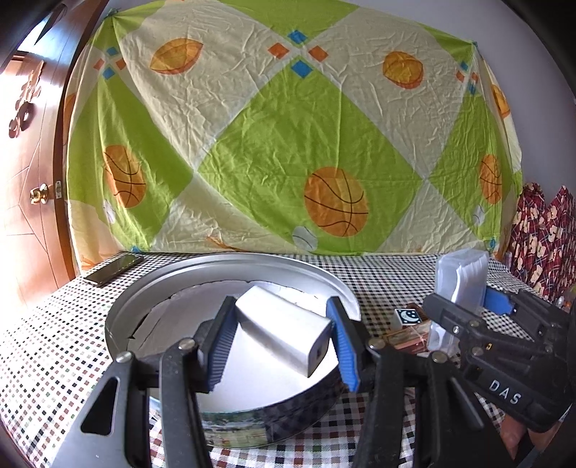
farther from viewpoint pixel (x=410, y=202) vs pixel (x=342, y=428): pixel (x=410, y=202)
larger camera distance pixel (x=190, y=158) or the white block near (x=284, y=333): pixel (x=190, y=158)
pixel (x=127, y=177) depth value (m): 0.42
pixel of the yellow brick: Not in view
